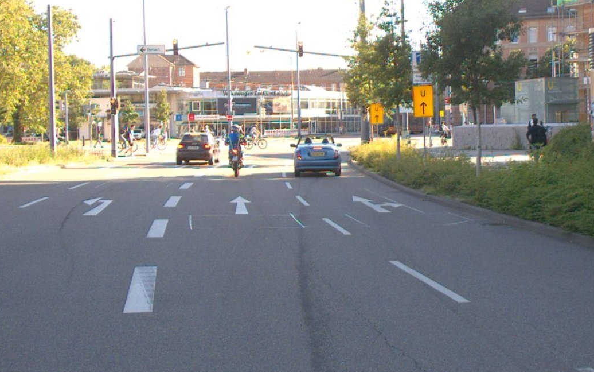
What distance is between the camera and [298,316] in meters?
7.98

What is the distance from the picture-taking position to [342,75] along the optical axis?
4462cm

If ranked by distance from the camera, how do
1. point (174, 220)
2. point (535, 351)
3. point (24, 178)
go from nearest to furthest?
1. point (535, 351)
2. point (174, 220)
3. point (24, 178)

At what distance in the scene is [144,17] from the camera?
57947 millimetres

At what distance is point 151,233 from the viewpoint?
48.5 feet

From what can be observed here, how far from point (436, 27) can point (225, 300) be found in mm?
13344

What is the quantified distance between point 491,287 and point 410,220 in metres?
7.38

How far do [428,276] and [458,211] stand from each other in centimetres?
862

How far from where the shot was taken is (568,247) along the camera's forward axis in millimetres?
12532

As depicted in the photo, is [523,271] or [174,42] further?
[174,42]

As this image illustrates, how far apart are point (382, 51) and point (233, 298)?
23.7 metres

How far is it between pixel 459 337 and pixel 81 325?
3072 millimetres

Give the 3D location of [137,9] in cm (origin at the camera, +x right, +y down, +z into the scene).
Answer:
(-864, -911, 5031)

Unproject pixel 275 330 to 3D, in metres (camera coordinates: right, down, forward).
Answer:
(-0.16, 1.08, 7.41)

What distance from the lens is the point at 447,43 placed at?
19570mm

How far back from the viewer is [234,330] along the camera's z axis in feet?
24.4

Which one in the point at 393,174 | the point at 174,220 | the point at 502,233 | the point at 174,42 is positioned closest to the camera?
the point at 502,233

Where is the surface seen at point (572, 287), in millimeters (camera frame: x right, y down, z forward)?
(2763, 975, 9215)

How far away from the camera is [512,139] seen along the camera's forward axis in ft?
167

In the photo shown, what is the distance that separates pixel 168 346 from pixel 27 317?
5.68 feet

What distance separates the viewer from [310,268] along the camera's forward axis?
10.9 m

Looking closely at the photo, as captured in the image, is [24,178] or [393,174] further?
[24,178]
